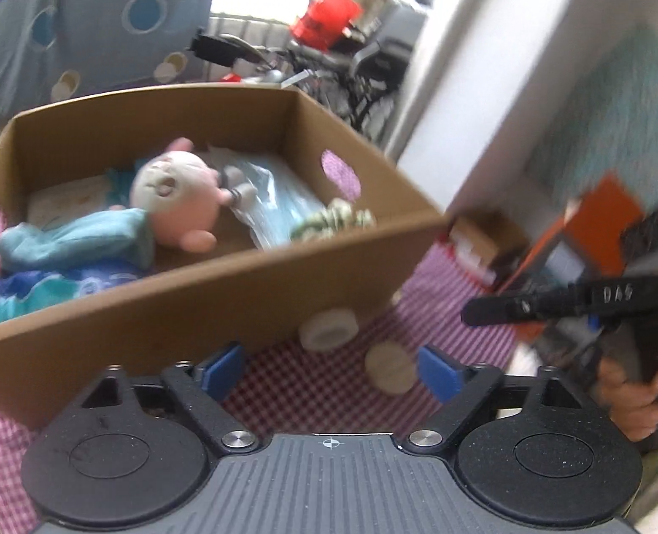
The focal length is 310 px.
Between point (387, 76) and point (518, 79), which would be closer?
point (518, 79)

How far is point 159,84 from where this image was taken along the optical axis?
126.5cm

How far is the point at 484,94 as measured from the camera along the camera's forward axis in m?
0.79

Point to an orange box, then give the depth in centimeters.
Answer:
(585, 240), 59.4 centimeters

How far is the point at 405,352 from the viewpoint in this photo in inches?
11.47

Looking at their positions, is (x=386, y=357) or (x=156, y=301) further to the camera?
(x=386, y=357)

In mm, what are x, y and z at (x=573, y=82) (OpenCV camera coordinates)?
(977, -751, 820)

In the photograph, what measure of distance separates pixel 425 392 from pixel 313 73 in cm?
110.2

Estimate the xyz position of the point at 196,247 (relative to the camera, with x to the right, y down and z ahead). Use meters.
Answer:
(-0.109, -0.016, 0.246)

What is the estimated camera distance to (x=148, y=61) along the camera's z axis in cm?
112.9

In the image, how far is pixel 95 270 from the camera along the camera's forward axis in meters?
0.19

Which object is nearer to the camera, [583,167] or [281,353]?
[281,353]

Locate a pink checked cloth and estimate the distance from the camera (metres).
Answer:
(331,387), 0.244 metres

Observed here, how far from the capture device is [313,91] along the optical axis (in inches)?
41.60

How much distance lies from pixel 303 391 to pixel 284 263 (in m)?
0.12

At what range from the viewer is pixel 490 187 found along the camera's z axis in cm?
108.6

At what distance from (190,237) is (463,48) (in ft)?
3.40

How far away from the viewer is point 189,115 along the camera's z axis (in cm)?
31.4

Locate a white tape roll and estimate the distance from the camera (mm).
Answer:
(329, 330), 237 mm

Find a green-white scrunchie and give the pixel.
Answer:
[331,217]

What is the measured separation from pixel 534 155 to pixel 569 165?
174mm

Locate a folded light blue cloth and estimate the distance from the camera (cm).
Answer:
(87, 240), 18.4 cm

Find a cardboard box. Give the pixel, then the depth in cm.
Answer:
(204, 299), 14.9 cm
